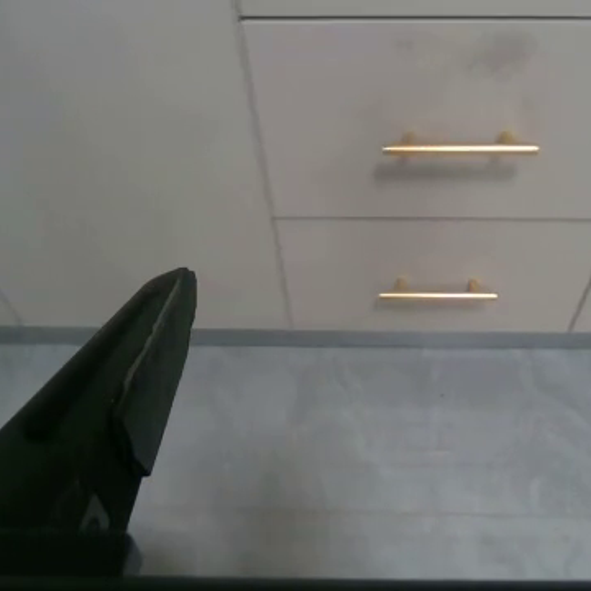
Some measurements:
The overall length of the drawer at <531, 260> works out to 0.39 m.
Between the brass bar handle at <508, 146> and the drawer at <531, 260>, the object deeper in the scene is the drawer.
